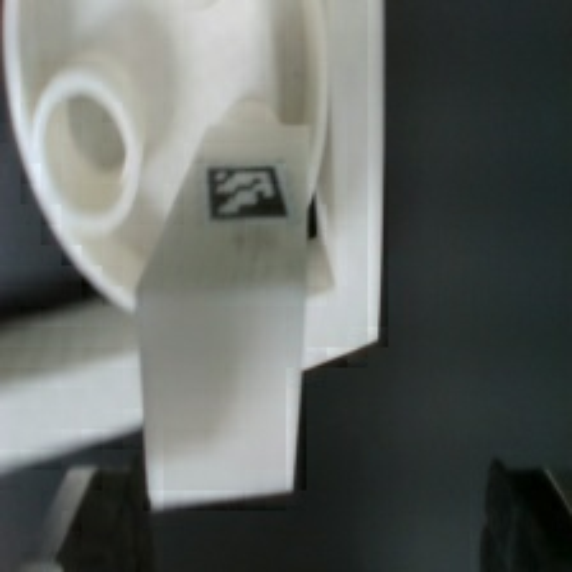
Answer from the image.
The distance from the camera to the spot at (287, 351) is 9.2 cm.
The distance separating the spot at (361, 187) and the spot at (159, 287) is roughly 9.3 cm.
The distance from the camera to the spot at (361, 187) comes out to 15.6 cm.
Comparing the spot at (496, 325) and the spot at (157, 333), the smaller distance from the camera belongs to the spot at (157, 333).
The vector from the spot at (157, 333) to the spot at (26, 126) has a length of 7.7 cm.
